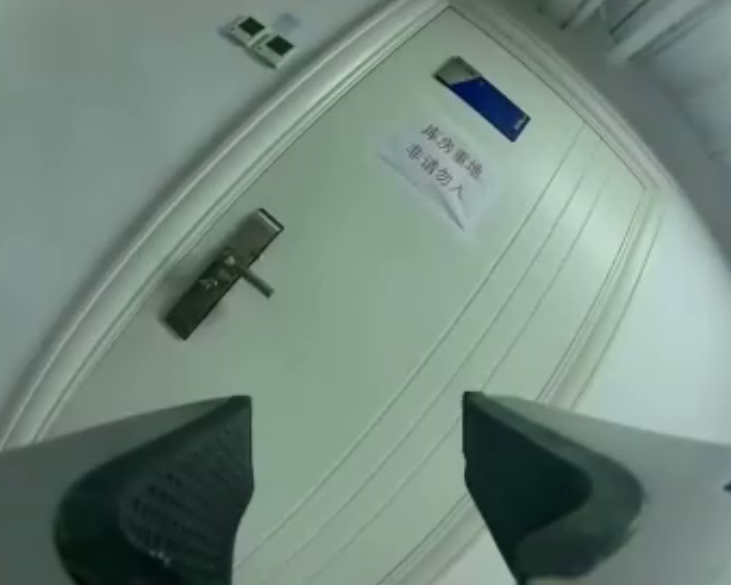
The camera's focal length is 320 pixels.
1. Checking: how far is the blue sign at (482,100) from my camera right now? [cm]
About 76.0 cm from the camera.
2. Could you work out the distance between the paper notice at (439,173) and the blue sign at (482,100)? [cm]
My estimate is 27.0 cm.
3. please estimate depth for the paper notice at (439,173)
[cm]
About 74.2 cm.
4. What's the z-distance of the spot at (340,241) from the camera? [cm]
Estimated at 70.7 cm.
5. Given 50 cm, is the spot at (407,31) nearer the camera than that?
No.
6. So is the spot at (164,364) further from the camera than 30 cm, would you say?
Yes.
